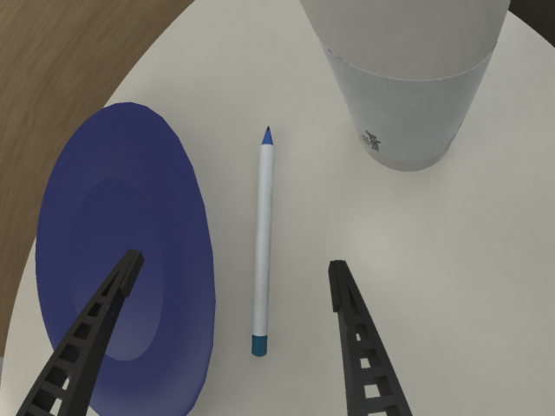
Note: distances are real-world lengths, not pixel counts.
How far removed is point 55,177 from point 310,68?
23.9 cm

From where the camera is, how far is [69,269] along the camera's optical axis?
0.199 meters

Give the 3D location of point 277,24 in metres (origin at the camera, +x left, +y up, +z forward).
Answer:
(0.000, 0.112, 0.145)

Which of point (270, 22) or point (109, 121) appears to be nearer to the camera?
point (270, 22)

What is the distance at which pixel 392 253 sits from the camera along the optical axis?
0.107 meters

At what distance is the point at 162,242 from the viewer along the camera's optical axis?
5.89 inches

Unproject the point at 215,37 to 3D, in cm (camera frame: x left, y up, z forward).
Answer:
(4.3, 11.7, 16.4)

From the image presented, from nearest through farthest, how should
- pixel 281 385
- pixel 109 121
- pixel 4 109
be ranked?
pixel 281 385 → pixel 109 121 → pixel 4 109

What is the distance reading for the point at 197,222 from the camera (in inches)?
4.79

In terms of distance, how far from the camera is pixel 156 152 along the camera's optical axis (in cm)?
14.6

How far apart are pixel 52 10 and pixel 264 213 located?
51.1cm

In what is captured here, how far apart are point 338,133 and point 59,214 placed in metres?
0.248

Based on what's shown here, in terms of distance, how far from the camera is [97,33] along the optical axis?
1.188 feet

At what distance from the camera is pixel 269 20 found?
0.148 meters

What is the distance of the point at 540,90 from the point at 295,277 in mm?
152

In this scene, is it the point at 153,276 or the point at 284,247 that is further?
the point at 153,276

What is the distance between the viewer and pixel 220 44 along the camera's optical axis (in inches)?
6.33

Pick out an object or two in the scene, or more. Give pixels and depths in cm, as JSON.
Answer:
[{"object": "bottle", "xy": [408, 69], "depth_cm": 4.2}, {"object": "plate", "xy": [111, 214], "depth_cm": 17.6}, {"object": "pen", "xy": [263, 246], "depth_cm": 12.3}]
